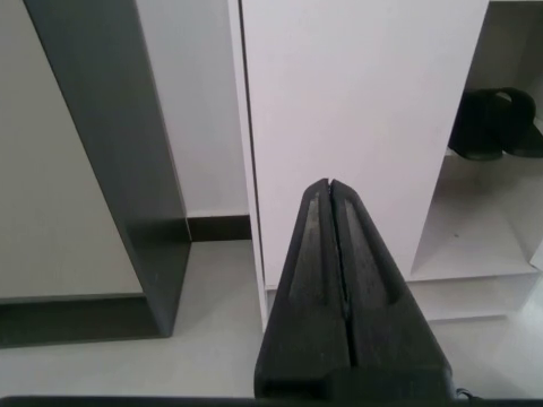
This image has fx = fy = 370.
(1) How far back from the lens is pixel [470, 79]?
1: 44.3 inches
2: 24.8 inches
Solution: 2
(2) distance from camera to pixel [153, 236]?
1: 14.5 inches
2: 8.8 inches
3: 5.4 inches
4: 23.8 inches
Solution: 4
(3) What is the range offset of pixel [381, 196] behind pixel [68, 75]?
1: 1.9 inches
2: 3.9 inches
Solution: 2
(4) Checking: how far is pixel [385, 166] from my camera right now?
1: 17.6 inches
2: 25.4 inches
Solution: 1
